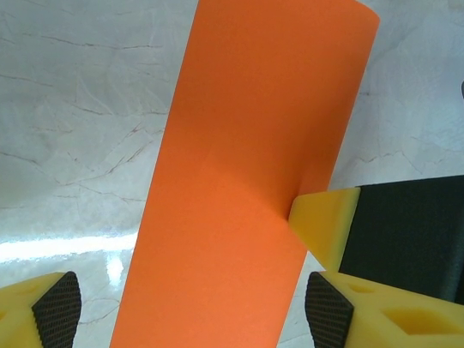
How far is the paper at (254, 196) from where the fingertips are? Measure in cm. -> Distance is 9.6 centimeters.
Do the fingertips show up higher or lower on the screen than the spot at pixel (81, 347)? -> The fingertips are higher in the shot.
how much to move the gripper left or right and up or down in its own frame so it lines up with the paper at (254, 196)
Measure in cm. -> Shift 3.4 centimeters to the right and 2.4 centimeters down.
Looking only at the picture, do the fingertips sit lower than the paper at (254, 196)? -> Yes.
